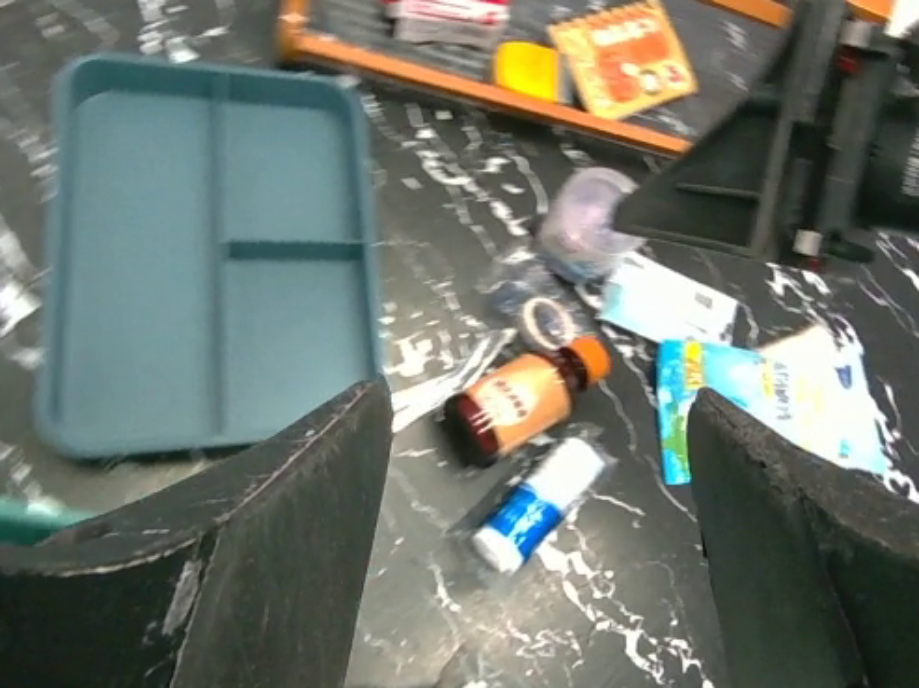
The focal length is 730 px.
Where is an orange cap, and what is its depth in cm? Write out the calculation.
Pixel: (588, 347)
Opposite edges: (582, 337), (602, 377)
Apparent size = √((602 - 582)² + (377 - 337)²) = 45 px
Real size ≈ 2.6 cm
Depth = focal length · real size / apparent size = 730 · 2.6 / 45 = 42.2 cm
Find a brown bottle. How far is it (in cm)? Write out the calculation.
Pixel: (513, 403)
Opposite edges: (456, 440), (604, 347)
Apparent size = √((604 - 456)² + (440 - 347)²) = 175 px
Real size ≈ 10.3 cm
Depth = focal length · real size / apparent size = 730 · 10.3 / 175 = 43.0 cm
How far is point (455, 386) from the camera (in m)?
0.43
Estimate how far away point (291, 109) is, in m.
0.45
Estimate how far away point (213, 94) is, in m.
0.42
